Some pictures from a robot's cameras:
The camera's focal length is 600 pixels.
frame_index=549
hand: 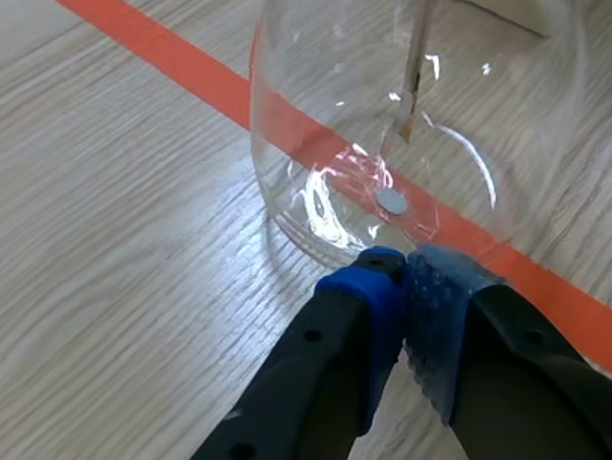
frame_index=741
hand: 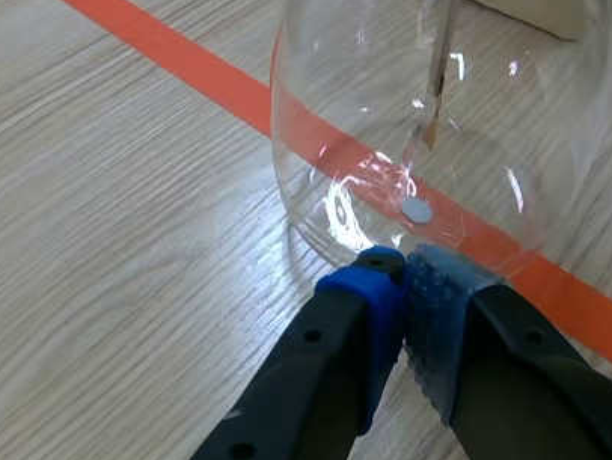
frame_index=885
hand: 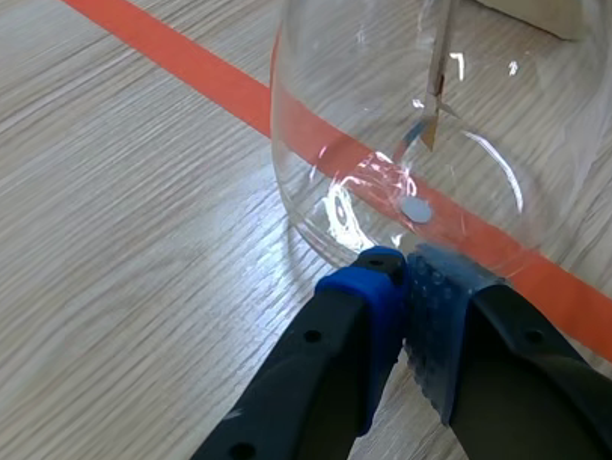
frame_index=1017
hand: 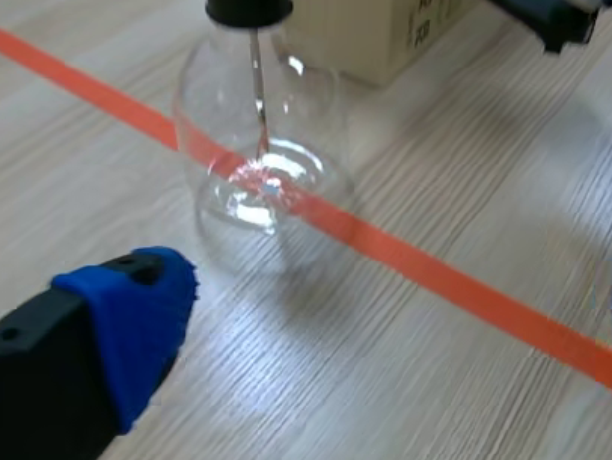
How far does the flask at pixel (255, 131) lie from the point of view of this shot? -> Approx. 301 millimetres
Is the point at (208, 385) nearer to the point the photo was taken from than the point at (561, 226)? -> Yes
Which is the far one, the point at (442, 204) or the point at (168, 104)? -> The point at (168, 104)
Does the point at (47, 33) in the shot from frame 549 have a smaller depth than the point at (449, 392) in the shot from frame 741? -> No
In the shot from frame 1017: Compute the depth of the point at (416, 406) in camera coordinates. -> Approx. 269 millimetres
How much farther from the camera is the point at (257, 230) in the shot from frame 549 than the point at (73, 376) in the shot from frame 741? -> 29 millimetres
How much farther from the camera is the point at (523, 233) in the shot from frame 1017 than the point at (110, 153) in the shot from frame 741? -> 105 millimetres
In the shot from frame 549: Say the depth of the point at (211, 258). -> Approx. 196 millimetres
